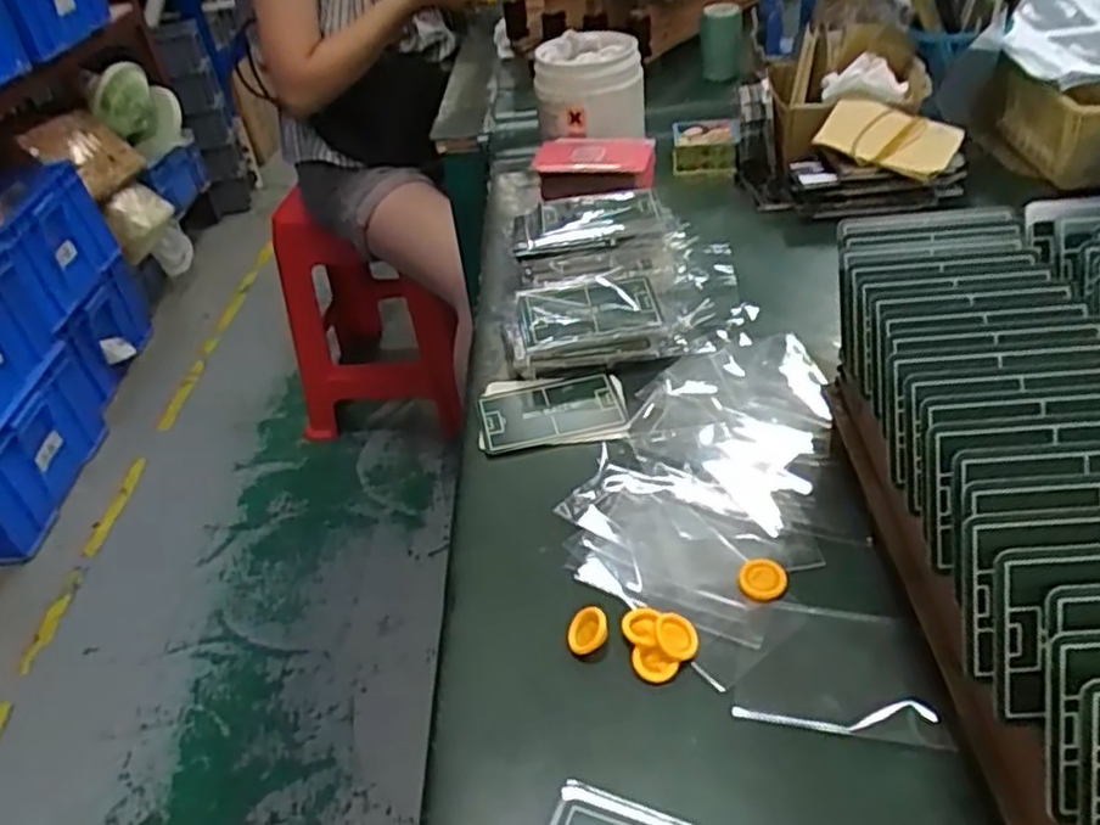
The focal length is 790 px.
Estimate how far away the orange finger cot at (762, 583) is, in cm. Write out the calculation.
Opposite edges: (737, 580), (788, 580)
Real size ≈ 2.3 cm
Size in the image = 788 − 737 = 51 px
Distance from the camera = focal length × real size / size in the image = 790 × 2.3 / 51 = 35.6 cm
